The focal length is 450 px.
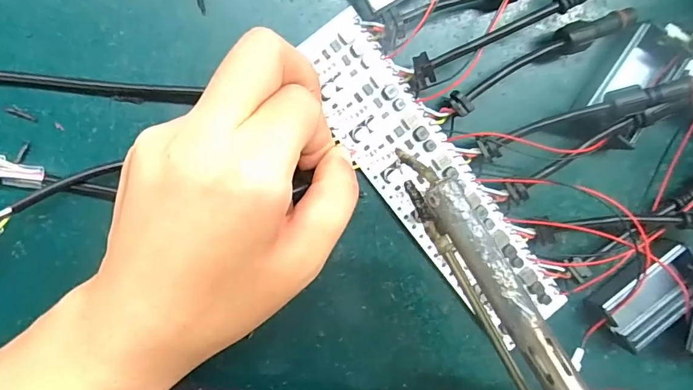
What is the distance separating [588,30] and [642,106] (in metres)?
0.04

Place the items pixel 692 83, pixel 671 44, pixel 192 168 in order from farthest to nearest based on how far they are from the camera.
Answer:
pixel 671 44
pixel 692 83
pixel 192 168

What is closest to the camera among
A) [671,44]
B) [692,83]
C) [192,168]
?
[192,168]

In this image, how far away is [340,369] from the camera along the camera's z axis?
219mm

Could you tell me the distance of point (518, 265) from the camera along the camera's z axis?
0.716 feet

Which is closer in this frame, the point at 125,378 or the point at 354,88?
the point at 125,378

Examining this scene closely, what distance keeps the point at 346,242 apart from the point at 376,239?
0.01m

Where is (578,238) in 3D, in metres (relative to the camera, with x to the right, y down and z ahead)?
(0.115, 0.021, 0.228)

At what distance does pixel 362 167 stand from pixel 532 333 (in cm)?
9.6

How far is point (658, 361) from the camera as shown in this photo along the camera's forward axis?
0.795 feet

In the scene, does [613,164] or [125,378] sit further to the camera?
[613,164]

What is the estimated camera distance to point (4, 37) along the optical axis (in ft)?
0.59

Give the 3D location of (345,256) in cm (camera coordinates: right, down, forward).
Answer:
(0.0, 2.9, 21.4)

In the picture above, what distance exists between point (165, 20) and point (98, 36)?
29 millimetres

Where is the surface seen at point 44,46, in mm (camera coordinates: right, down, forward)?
(-127, -63, 184)

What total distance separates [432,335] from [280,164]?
127mm

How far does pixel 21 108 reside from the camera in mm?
185

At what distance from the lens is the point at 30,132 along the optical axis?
0.615 feet

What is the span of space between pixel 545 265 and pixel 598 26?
11.3 cm

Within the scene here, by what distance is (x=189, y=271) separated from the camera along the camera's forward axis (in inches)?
5.45

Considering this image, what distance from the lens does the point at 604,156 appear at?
226mm

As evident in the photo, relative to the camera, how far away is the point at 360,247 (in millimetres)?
215

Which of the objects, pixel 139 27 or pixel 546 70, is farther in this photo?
pixel 546 70
